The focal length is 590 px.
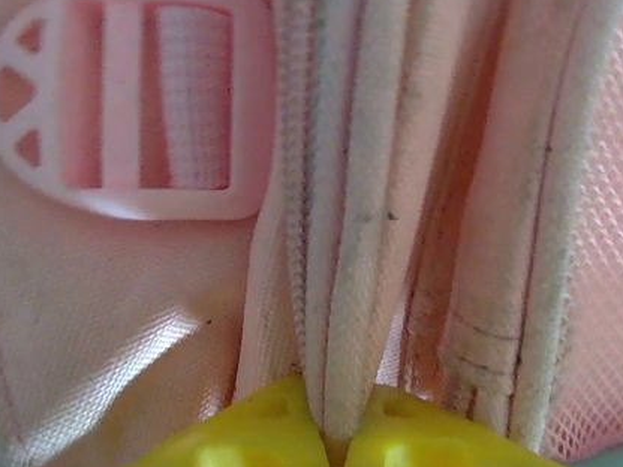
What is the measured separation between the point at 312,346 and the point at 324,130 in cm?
2.8

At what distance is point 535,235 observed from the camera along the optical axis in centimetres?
7.9

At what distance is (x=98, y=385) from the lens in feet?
0.326

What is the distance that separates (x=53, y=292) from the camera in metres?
0.096

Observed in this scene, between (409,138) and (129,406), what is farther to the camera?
(129,406)

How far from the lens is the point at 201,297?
10.0 cm

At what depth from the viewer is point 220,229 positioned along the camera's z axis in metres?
0.099

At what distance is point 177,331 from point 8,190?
35 mm

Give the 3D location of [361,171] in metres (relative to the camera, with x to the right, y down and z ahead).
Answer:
(0.006, -0.008, 0.071)

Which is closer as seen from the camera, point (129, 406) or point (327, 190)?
point (327, 190)

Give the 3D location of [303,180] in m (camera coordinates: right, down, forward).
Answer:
(-0.001, -0.007, 0.074)

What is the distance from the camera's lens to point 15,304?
95mm

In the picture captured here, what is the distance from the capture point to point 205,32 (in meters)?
0.089

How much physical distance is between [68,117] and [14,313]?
32 millimetres

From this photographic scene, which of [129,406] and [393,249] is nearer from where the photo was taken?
[393,249]

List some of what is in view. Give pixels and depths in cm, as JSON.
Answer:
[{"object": "pink strap buckle", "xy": [119, 95], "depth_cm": 8.9}]

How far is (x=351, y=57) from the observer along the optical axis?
6.9 cm
